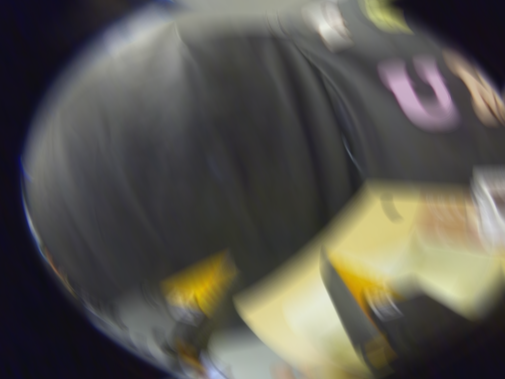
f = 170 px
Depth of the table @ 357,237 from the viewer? Approx. 0.452 m
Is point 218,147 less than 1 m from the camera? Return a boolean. True
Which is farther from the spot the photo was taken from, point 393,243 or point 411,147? Point 411,147
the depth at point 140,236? Approx. 0.449 m
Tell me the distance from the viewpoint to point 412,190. Approx. 0.583 m
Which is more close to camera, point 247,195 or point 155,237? Point 155,237
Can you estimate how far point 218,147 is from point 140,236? Approx. 0.422 m
